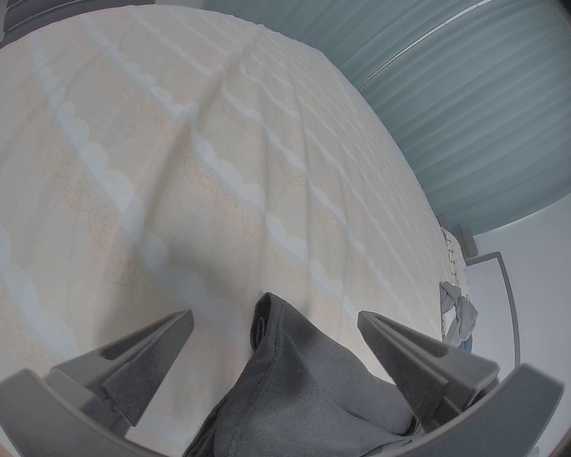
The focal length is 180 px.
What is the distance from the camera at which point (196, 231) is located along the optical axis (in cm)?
10.1

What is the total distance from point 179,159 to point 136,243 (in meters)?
0.063

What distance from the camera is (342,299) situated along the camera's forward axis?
0.164 metres

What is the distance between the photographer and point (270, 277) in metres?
0.124

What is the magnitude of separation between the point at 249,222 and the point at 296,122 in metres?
0.170

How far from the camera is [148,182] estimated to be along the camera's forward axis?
8.4cm

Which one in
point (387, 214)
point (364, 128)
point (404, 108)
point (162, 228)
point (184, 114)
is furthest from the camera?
point (404, 108)

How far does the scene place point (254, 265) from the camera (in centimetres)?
11.8

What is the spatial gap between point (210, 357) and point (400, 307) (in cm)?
28.6

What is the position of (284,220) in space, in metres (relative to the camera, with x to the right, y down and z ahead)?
(-0.001, -0.006, 0.148)

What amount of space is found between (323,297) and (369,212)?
0.574ft

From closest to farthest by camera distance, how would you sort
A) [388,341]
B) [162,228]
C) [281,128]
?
[388,341]
[162,228]
[281,128]

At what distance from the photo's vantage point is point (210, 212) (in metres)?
0.110

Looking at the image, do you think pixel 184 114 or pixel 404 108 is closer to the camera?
pixel 184 114

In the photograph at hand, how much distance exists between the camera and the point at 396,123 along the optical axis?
1.092m

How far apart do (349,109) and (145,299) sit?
0.606m

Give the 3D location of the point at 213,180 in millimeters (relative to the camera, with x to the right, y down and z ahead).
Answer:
(-50, -34, 119)

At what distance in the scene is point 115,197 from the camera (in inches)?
2.91

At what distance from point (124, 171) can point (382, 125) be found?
1133mm

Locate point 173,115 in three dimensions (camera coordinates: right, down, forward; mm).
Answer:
(-88, -90, 112)

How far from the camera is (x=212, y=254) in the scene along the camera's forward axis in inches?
4.05

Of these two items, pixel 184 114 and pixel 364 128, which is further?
pixel 364 128
